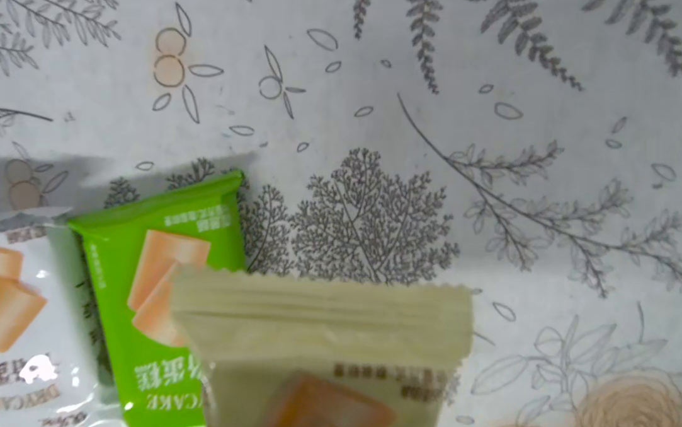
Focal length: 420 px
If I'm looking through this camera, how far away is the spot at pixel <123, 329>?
Looks like 12.1 cm.
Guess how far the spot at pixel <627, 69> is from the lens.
That's 13.2 cm.
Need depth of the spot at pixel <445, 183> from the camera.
That's 13.4 cm.
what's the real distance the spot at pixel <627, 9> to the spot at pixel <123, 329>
approx 17.2 cm
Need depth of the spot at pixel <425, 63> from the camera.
Close to 12.9 cm.
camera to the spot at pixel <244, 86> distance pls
12.8 cm from the camera.
